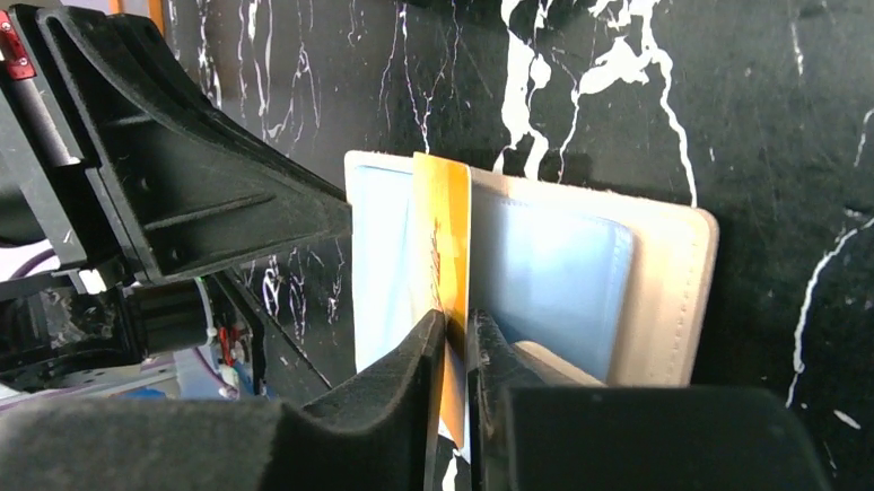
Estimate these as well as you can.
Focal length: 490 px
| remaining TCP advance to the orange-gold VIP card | 2.8 cm |
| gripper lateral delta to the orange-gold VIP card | left: 0.3 cm |
